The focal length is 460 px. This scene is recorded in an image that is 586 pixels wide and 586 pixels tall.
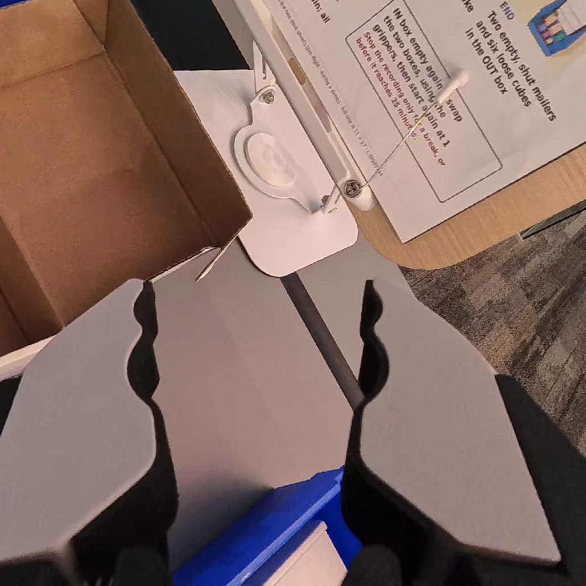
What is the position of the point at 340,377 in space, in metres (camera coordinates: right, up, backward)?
(0.043, -0.081, -0.436)

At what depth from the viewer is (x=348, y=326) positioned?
0.469m

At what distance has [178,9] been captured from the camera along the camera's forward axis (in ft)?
1.616

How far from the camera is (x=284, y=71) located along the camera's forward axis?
313 mm

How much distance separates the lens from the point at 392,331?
10.5cm

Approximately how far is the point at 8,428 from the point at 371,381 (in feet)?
0.234

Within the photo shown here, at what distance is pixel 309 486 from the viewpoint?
0.293 m

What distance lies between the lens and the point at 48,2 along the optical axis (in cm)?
24.2

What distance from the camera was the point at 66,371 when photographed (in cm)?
8.9

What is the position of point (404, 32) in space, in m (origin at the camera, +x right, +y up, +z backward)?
(0.069, 0.162, -0.300)

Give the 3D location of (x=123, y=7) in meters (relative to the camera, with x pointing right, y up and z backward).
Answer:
(-0.093, 0.154, -0.249)

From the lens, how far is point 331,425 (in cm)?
40.7

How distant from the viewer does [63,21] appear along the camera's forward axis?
0.841ft
